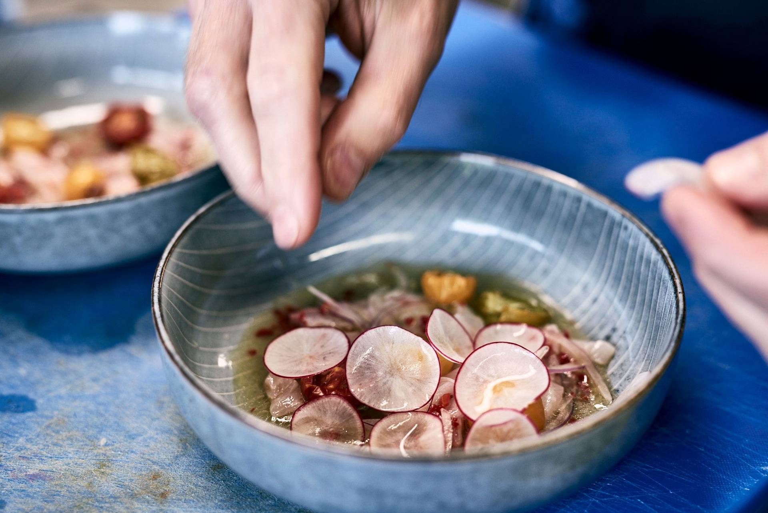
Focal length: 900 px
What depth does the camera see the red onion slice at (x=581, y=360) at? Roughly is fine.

13in

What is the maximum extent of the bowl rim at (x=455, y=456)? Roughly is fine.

6in

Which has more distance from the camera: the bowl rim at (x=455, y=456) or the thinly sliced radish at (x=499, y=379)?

The thinly sliced radish

